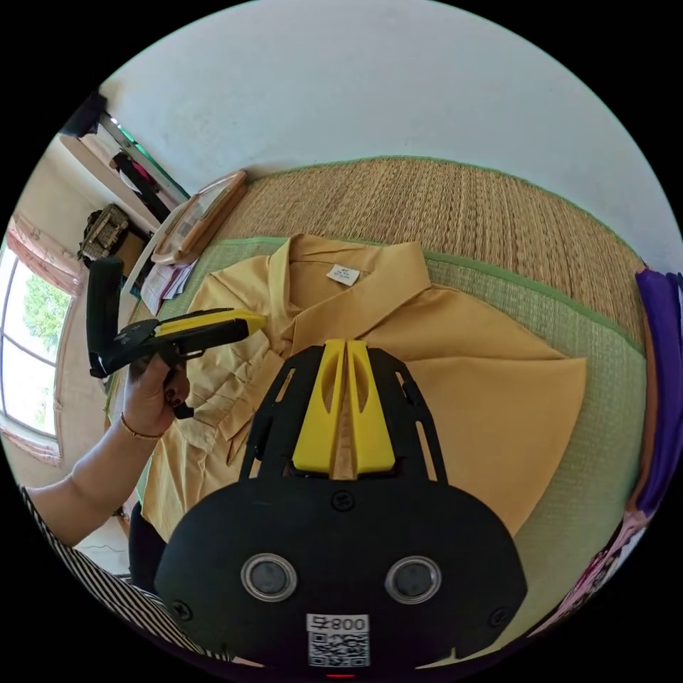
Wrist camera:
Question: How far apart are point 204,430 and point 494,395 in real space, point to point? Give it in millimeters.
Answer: 379 millimeters

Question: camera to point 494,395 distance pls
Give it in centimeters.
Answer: 15.8 centimeters

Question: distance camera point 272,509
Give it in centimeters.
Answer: 4.1 centimeters

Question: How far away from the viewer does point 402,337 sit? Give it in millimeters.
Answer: 196 millimeters

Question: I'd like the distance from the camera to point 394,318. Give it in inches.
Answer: 8.1 inches

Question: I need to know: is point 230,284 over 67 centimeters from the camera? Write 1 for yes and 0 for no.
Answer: 0

